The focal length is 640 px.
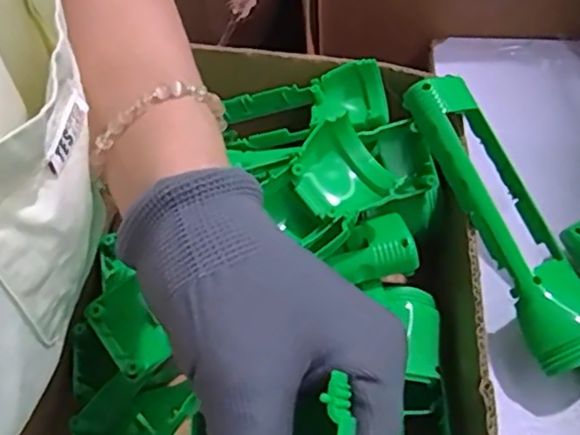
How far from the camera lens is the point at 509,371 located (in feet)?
1.08

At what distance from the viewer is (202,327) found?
0.618ft

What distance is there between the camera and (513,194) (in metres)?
0.35

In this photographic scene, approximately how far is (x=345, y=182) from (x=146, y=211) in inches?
6.13

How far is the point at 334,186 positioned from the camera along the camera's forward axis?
1.140 ft

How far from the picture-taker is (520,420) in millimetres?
319

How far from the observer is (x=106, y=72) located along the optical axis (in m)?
0.25

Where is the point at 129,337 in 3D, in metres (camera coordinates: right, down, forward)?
(-0.077, 0.056, 0.323)

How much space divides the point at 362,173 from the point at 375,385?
0.569 feet

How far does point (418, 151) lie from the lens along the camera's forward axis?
0.37m

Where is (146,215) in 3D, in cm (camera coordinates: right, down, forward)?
(-4.6, -0.2, 21.0)

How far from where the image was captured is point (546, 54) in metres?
0.47

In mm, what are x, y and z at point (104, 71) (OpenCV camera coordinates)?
(-73, -58, 247)

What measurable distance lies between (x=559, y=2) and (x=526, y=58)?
0.05 m

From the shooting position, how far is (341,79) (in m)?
0.40

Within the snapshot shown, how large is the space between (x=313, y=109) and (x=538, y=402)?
209mm
